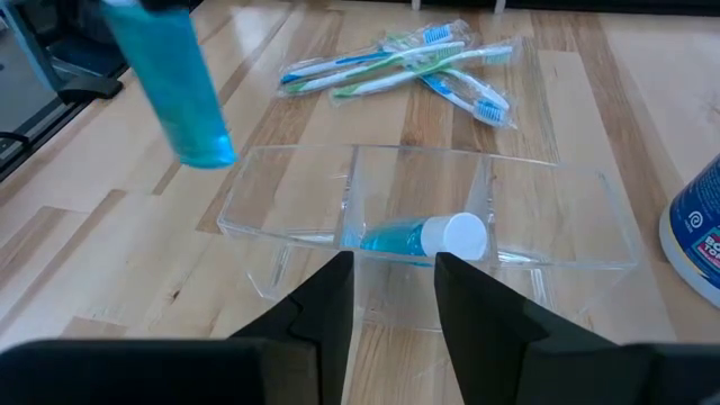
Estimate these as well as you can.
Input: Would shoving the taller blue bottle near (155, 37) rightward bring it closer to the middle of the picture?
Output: Yes.
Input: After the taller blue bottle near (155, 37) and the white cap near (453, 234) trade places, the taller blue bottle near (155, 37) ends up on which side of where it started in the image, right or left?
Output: Right.
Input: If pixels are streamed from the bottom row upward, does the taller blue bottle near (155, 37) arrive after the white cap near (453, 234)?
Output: Yes.
